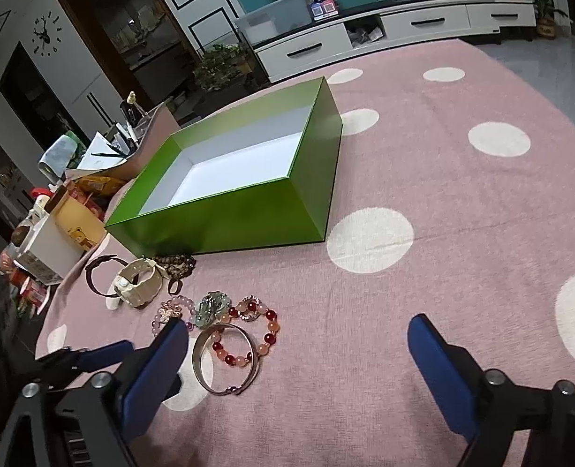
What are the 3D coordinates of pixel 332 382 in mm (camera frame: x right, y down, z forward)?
(29, 97, 168)

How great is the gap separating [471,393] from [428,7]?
79.91 inches

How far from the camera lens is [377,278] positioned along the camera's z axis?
205 millimetres

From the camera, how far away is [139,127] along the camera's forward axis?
2.005 feet

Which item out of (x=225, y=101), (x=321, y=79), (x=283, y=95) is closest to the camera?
(x=321, y=79)

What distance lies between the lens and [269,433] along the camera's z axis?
0.160 metres

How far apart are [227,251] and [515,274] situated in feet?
0.868

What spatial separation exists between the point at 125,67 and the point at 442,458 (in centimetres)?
325.0

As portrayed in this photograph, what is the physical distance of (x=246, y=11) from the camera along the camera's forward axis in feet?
5.410

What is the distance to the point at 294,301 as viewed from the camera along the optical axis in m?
0.224

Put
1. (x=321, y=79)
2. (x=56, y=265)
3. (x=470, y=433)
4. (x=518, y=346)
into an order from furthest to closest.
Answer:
(x=56, y=265), (x=321, y=79), (x=518, y=346), (x=470, y=433)

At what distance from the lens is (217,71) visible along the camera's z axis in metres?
1.813

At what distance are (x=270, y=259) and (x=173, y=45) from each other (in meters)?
4.129

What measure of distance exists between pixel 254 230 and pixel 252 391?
137mm

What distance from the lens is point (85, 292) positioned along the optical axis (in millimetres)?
397

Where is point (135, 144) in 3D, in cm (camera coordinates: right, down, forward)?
(-34.4, -20.1, 56.4)

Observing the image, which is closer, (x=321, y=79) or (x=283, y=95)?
(x=321, y=79)

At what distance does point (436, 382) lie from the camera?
8.1 centimetres

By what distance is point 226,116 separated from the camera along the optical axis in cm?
39.4

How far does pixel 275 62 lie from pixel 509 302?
76.85 inches

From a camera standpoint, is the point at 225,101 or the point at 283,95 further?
the point at 225,101

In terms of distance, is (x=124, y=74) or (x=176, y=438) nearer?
(x=176, y=438)

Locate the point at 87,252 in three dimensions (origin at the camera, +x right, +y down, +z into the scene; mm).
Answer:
(-394, 36, 468)
